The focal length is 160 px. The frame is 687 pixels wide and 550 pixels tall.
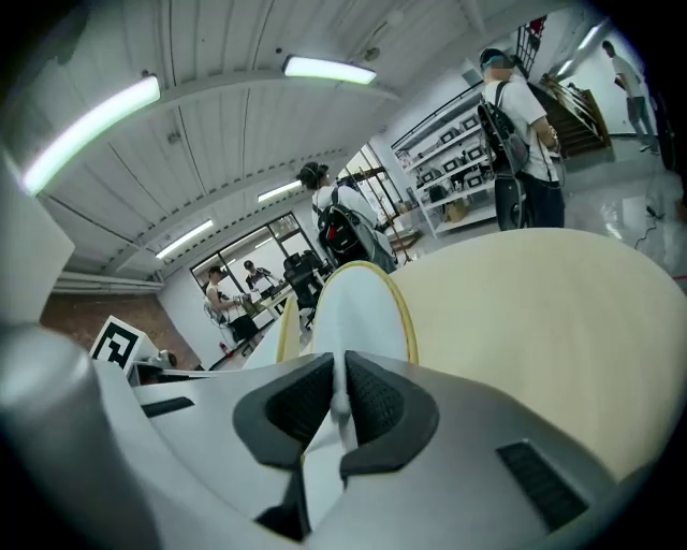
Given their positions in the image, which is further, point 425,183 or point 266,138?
point 425,183

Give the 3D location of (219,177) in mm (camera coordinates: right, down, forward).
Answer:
(-1976, -1524, 2039)

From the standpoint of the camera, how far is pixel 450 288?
0.422 meters

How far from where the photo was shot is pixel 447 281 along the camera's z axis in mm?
457

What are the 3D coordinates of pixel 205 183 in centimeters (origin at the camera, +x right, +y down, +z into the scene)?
(-213.1, -139.2, 190.6)

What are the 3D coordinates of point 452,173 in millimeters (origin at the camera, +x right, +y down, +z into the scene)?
(1742, -1557, 2043)

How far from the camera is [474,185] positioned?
2.000m

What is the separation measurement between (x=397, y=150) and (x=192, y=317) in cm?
601.5

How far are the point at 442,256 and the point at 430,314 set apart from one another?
33.7 centimetres

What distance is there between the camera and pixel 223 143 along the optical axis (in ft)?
4.912

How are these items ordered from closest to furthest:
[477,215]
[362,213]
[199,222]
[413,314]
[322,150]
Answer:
[413,314]
[362,213]
[477,215]
[199,222]
[322,150]

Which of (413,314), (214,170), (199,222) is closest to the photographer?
(413,314)

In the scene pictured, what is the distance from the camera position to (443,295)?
0.412 meters

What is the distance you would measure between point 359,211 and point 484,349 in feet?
3.191

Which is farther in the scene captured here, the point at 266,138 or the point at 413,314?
the point at 266,138

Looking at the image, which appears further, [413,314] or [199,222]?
[199,222]

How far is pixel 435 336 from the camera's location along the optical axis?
31.7 cm

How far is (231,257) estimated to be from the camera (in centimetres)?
403.0

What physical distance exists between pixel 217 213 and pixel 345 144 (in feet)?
11.109

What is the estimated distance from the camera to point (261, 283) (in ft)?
7.564

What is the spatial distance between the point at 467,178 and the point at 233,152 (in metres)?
3.600

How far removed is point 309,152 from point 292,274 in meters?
2.694

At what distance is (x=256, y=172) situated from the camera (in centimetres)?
257.7
